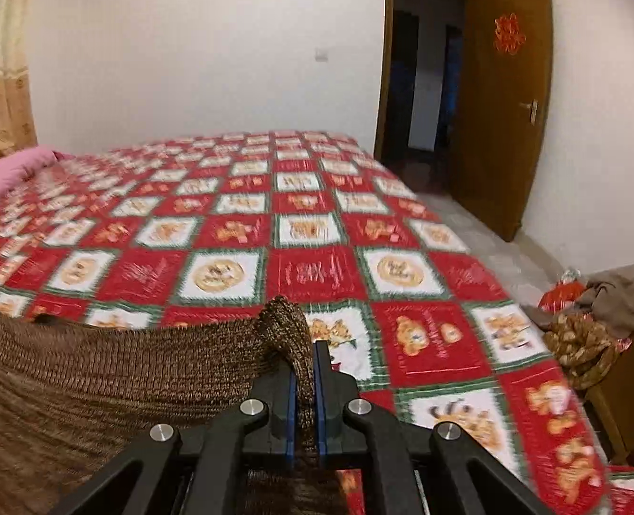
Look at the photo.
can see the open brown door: Yes
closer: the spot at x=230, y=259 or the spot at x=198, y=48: The spot at x=230, y=259
